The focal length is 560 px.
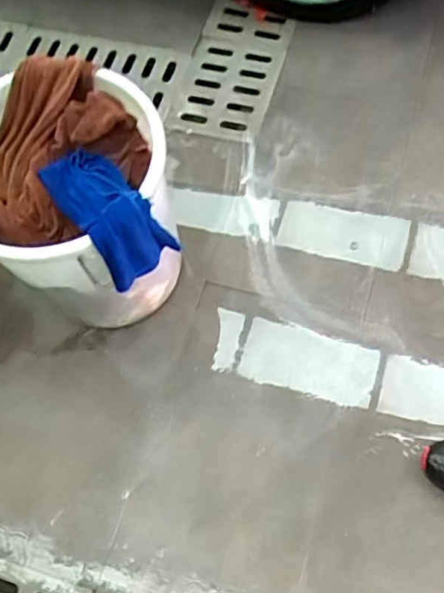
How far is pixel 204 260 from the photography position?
1.399 metres

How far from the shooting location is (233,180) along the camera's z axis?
160.4 cm

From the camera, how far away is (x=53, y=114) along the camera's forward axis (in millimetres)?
1092

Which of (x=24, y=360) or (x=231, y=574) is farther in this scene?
(x=24, y=360)

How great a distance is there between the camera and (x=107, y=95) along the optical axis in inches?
43.19

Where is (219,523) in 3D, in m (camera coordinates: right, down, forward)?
(-0.005, 0.451, 1.089)

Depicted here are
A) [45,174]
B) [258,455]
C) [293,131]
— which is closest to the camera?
[45,174]

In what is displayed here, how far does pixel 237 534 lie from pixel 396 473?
1.160 ft

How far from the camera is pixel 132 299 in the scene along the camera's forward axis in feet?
4.120

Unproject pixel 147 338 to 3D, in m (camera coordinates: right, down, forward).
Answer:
(-0.173, 0.099, 1.309)

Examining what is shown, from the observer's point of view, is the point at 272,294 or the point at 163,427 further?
the point at 272,294

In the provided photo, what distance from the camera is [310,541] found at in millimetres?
1057

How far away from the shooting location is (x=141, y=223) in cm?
94.7

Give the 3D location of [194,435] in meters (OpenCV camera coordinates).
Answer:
(-0.060, 0.301, 1.205)

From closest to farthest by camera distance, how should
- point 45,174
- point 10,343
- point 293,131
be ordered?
point 45,174, point 10,343, point 293,131

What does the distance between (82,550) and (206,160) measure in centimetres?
102.2

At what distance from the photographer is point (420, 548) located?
1.049m

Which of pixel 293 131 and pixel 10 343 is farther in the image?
pixel 293 131

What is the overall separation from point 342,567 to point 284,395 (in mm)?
374

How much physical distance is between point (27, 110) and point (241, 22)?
2.821 ft

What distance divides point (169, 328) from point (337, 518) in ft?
1.846

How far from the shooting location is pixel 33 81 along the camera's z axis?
1.066 metres

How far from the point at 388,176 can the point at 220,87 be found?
1.797 feet
